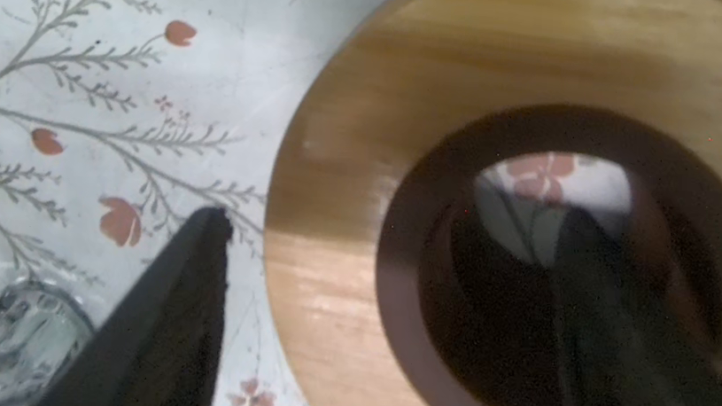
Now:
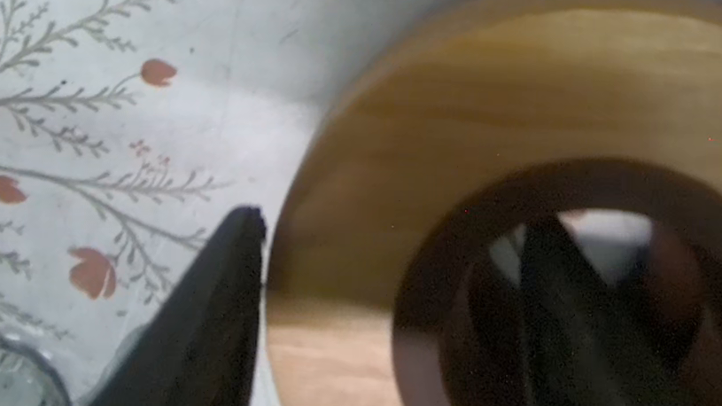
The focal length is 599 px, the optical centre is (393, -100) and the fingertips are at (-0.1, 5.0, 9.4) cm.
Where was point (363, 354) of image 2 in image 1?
[350, 276]
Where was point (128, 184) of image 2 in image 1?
[152, 138]
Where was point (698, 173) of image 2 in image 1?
[664, 126]
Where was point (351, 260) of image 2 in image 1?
[342, 191]
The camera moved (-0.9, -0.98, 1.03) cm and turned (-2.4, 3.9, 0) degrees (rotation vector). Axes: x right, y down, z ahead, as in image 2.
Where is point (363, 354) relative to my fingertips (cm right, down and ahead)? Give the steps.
Same point in image 1: (350, 276)
Lens distortion: small
With the camera's turn undone = (350, 276) rotated by (2.4, -3.9, 0) degrees = (310, 244)
Parallax in y = 244 - 354 = -110 px
Pixels from centre = 244 - (-100) = 344 px
Depth = (focal length * move down - pixels from centre * move ahead) / parallax = (599 * (-0.98) - 344 * 1.03) / (-110) = (-587.02 - 354.32) / (-110) = -941.34 / (-110) = 8.6 cm
Right of the camera ≈ -0.4 cm
Down from the camera ≈ 6.1 cm
Offset = (right, down, depth) - fingertips = (-0.4, 6.1, 8.6) - (-0.1, 5.0, 9.4) = (-0.3, 1.1, -0.8) cm
If I closed now, would that point be between the fingertips? yes
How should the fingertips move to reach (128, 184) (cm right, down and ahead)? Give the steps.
Same point in image 1: (152, 138)
Lens distortion: small
With the camera's turn undone = (152, 138) rotated by (2.4, -3.9, 0) degrees = (108, 116)
Parallax in y = 116 - 184 = -68 px
Pixels from centre = 116 - (-100) = 216 px
Depth = (focal length * move down - pixels from centre * move ahead) / parallax = (599 * (-0.98) - 216 * 1.03) / (-68) = (-587.02 - 222.48) / (-68) = -809.5 / (-68) = 11.9 cm
Right of the camera ≈ -5.3 cm
Down from the camera ≈ 5.3 cm
Offset = (right, down, depth) - fingertips = (-5.3, 5.3, 11.9) - (-0.1, 5.0, 9.4) = (-5.2, 0.3, 2.5) cm
If I closed now, would that point be between the fingertips? no
